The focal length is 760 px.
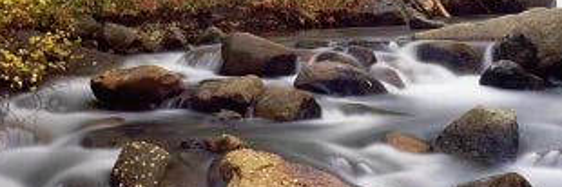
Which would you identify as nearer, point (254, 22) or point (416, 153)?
point (416, 153)

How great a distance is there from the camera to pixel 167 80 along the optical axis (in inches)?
391

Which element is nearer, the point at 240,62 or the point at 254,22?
the point at 240,62

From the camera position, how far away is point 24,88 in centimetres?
981

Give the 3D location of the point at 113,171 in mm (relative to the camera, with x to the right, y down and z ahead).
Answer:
(-1596, 740, 7140)

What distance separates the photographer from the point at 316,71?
35.1 ft

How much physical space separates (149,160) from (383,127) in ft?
11.3

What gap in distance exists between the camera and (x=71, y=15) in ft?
40.6

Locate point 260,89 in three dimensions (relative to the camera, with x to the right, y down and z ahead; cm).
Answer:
(-28, -5, 985)

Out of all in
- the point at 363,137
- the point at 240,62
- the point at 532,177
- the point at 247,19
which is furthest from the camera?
the point at 247,19

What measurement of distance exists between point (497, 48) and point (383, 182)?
16.6 feet

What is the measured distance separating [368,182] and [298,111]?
1.80 m

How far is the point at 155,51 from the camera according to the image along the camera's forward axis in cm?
1317

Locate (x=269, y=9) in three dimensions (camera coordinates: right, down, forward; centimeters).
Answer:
(-27, -179, 1628)

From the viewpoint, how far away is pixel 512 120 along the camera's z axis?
26.9 feet

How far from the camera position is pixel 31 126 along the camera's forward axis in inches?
349

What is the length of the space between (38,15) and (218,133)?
418 centimetres

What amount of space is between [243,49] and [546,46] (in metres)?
4.43

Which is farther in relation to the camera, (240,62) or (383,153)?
(240,62)

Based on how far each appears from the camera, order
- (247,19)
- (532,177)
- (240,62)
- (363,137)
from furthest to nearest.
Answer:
(247,19) → (240,62) → (363,137) → (532,177)

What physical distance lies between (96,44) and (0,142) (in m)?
4.81

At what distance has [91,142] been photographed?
8448 millimetres

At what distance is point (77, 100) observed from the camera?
9936mm
